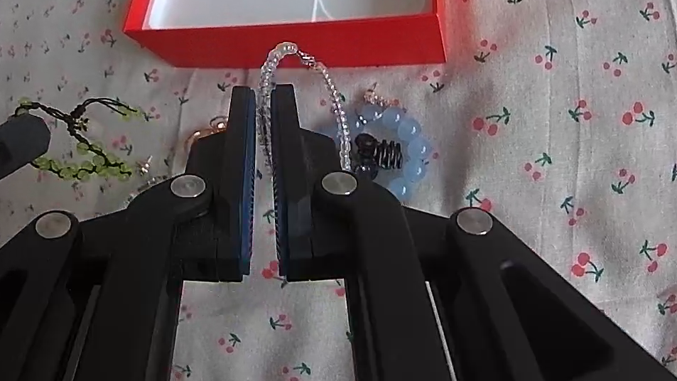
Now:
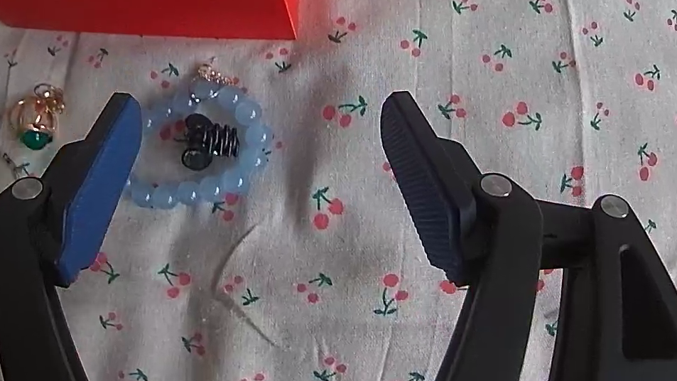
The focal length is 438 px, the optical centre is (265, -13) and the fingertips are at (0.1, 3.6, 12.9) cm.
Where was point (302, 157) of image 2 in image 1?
[457, 164]
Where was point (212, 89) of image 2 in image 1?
[376, 111]
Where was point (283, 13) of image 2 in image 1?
[438, 41]
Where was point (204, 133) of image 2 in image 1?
[373, 150]
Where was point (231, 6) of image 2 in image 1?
[391, 38]
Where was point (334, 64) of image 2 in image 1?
[480, 81]
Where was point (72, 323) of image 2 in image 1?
[242, 325]
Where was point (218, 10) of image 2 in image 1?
[378, 42]
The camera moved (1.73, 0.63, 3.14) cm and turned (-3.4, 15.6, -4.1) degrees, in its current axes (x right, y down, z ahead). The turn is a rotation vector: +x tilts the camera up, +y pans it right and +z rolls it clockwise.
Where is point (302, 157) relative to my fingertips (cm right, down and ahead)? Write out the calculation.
Match in image 1: (457, 164)
Lens distortion: too large to triangulate
Depth by eye ≈ 17.3 cm
Right of the camera ≈ 1.6 cm
Down from the camera ≈ 7.1 cm
From the fingertips = (right, down, depth) - fingertips = (1.6, 7.1, 17.3) - (0.1, 3.6, 12.9) = (1.5, 3.5, 4.4) cm
Would the fingertips close on that exact spot? no
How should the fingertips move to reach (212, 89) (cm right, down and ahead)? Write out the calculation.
Match in image 1: (376, 111)
Lens distortion: too large to triangulate
Depth by eye ≈ 19.5 cm
Right of the camera = (x - centre x) · depth / focal length = (212 - 265) · 19.5 / 438 = -2.4 cm
Down from the camera = (y - centre y) · depth / focal length = (89 - (-13)) · 19.5 / 438 = 4.5 cm
From the fingertips = (right, down, depth) - fingertips = (-2.4, 4.5, 19.5) - (0.1, 3.6, 12.9) = (-2.5, 0.9, 6.6) cm
Would the fingertips close on that exact spot? no
